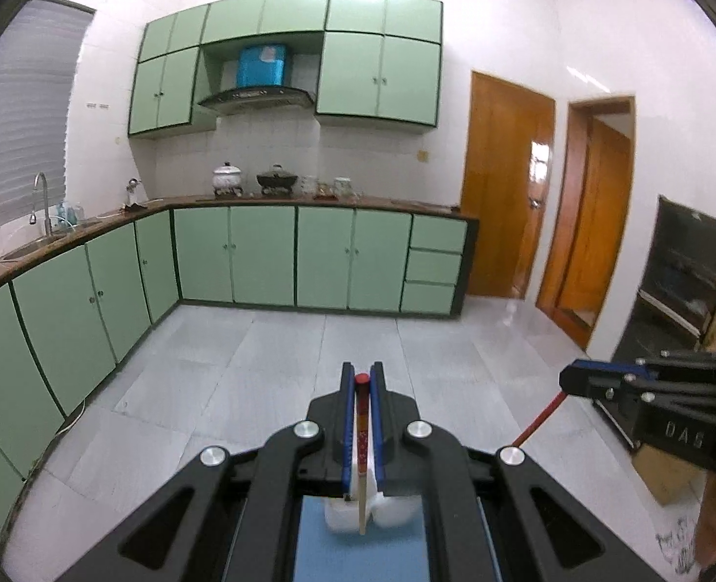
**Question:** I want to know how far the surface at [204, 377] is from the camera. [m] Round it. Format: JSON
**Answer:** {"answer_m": 1.4}

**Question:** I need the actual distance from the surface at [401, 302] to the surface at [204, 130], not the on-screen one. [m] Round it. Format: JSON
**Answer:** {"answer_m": 2.1}

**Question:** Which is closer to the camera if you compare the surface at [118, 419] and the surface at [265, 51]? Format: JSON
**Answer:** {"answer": "surface at [118, 419]"}

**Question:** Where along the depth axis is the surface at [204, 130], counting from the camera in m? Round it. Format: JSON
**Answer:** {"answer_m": 2.0}

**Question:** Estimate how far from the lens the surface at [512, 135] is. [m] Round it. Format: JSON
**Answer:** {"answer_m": 2.1}

